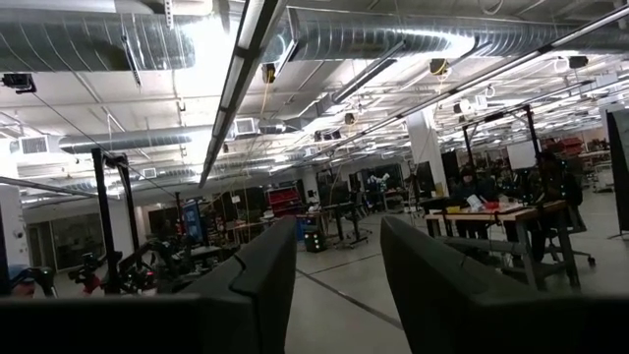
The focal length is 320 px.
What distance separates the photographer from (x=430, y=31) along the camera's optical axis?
3236mm

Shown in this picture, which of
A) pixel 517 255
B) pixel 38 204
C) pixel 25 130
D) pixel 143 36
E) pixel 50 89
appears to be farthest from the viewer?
pixel 38 204

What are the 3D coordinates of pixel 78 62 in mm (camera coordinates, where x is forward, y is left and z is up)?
(2352, 1746, 834)

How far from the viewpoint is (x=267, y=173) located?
614.0 cm

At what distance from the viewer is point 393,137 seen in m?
6.15

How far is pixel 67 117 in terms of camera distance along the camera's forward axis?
4423 millimetres

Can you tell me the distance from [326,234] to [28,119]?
4.96 metres

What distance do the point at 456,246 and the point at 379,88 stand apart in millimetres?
3014

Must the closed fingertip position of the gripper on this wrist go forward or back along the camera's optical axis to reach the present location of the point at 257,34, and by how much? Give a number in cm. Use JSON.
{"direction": "forward", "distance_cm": 174.9}

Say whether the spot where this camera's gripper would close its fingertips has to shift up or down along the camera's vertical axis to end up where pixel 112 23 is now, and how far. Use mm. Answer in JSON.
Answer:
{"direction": "up", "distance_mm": 1071}

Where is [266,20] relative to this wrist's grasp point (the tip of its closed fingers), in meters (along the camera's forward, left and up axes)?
(1.613, 0.262, 0.855)

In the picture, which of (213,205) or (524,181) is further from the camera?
(213,205)

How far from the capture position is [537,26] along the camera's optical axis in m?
3.60

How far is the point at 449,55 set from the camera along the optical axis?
3.63m

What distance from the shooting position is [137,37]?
7.442ft

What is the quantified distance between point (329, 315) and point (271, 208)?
2.86 m

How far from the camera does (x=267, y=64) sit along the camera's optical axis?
11.025ft

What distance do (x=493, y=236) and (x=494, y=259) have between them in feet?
0.95

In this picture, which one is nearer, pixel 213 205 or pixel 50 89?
pixel 50 89

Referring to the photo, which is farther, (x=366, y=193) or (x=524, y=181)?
(x=366, y=193)

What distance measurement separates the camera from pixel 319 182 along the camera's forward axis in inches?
246.01

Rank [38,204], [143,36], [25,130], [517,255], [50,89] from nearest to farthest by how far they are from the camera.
[143,36] < [517,255] < [50,89] < [25,130] < [38,204]

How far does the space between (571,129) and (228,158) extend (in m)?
5.95

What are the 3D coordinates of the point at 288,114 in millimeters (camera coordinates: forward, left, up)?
(6053, 472, 1141)

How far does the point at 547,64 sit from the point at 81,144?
7.48 m

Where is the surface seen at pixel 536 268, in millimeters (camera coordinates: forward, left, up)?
(3020, -2122, -896)

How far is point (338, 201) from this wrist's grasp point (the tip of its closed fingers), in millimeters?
6138
